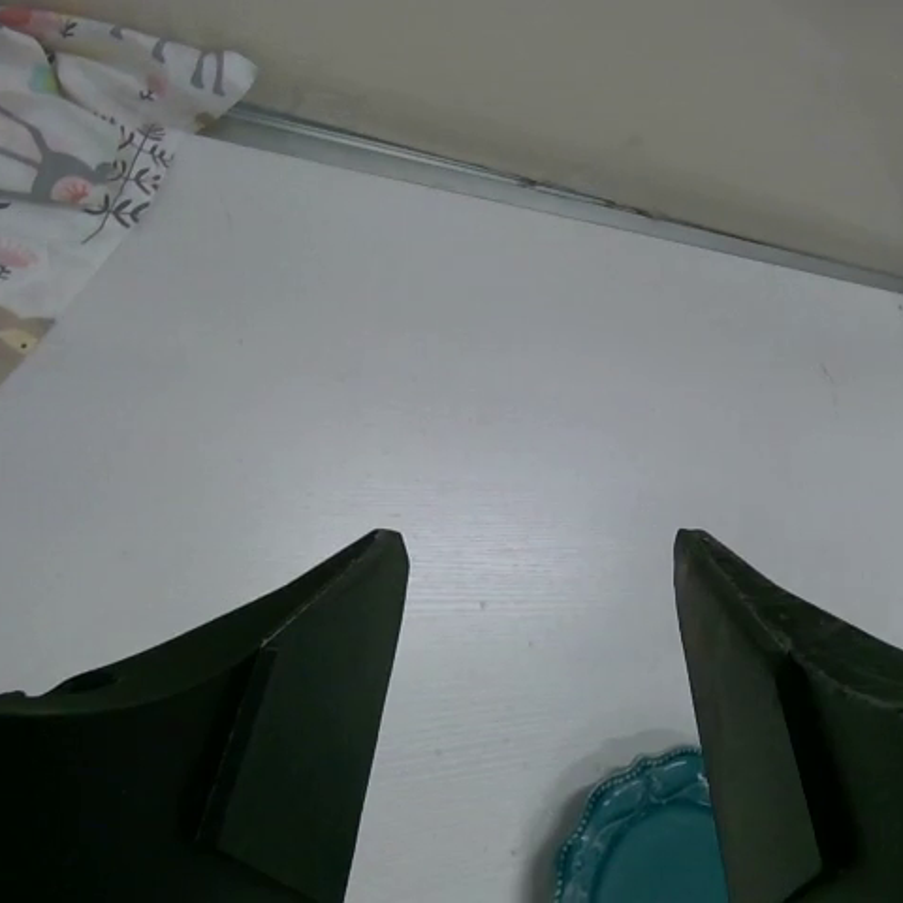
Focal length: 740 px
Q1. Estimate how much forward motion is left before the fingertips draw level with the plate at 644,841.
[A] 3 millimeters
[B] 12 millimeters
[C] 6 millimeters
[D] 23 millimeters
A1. D

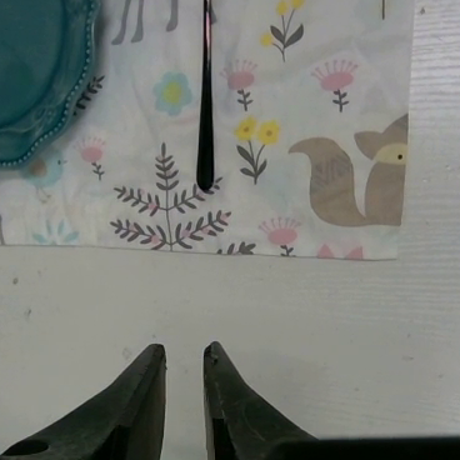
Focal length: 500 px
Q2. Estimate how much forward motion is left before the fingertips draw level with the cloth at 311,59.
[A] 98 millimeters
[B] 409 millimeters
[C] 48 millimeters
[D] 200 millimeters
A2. D

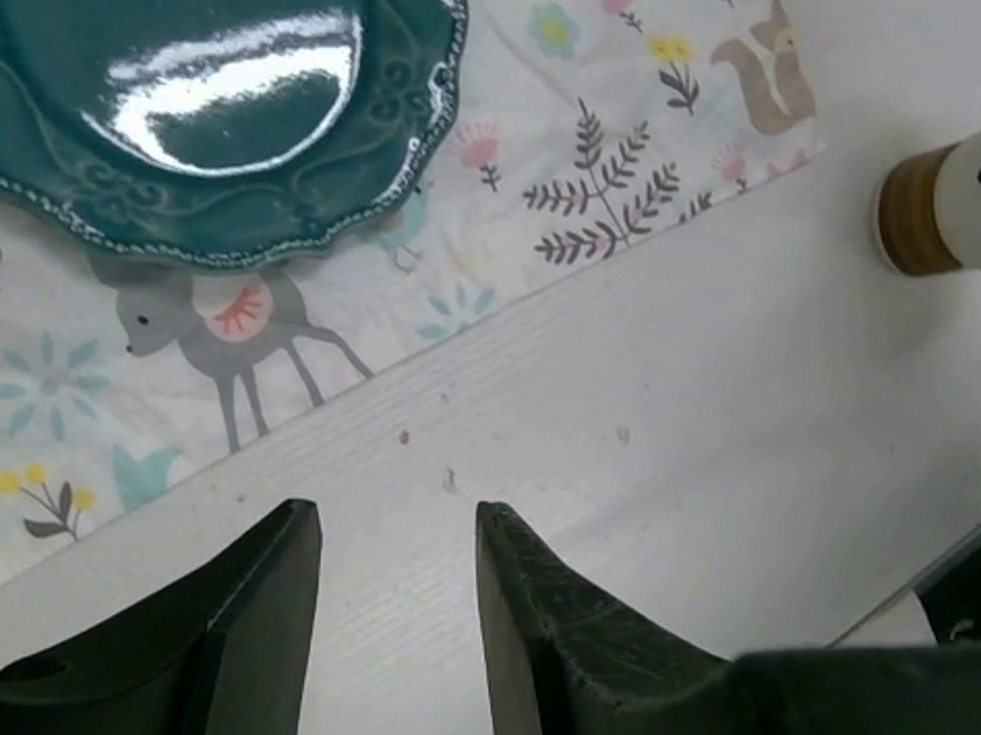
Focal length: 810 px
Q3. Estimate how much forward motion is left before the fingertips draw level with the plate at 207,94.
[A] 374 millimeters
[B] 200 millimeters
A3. B

